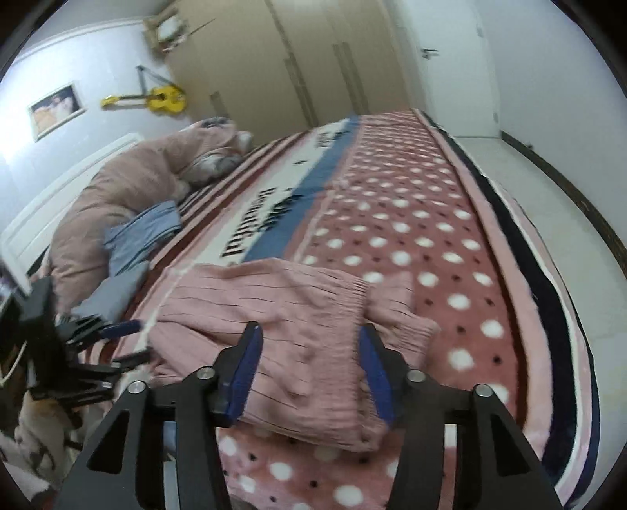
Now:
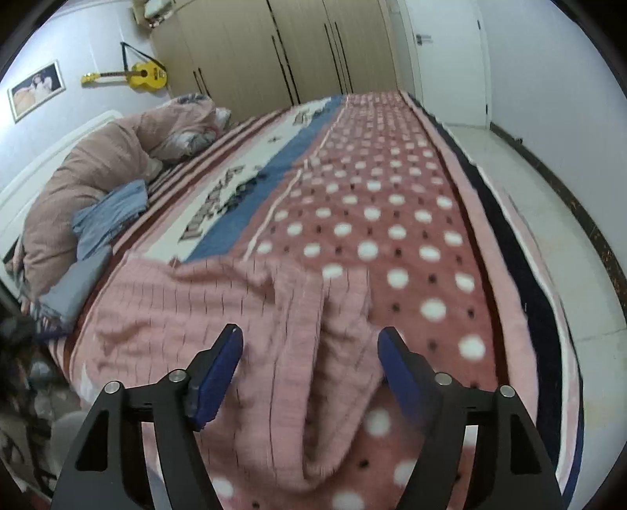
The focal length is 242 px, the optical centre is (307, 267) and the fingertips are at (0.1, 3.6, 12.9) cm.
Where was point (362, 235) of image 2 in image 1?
[395, 245]
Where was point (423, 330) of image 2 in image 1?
[452, 318]
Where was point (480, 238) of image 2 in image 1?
[494, 243]
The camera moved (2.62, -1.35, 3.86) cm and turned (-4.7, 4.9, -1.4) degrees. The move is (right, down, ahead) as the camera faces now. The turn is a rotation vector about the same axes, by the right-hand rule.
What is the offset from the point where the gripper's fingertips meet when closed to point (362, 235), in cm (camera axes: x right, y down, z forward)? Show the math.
Match in image 1: (395, 245)
Lens distortion: too large to triangulate
Depth ≈ 24.6 cm
Right of the camera = (x - centre x) · depth / focal length = (362 - 307) · 24.6 / 242 = 5.6 cm
Down from the camera = (y - centre y) · depth / focal length = (235 - 267) · 24.6 / 242 = -3.3 cm
From the fingertips = (right, down, depth) - fingertips = (5.6, -3.3, 24.6) - (0.1, 3.6, 12.9) = (5.5, -6.9, 11.7) cm
Between the fingers? no
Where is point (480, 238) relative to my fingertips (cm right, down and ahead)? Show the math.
Match in image 1: (494, 243)
Lens distortion: too large to triangulate
Depth ≈ 20.3 cm
Right of the camera ≈ 17.9 cm
Down from the camera ≈ -3.0 cm
From the fingertips = (right, down, depth) - fingertips = (17.9, -3.0, 20.3) - (0.1, 3.6, 12.9) = (17.8, -6.6, 7.4) cm
Between the fingers? no
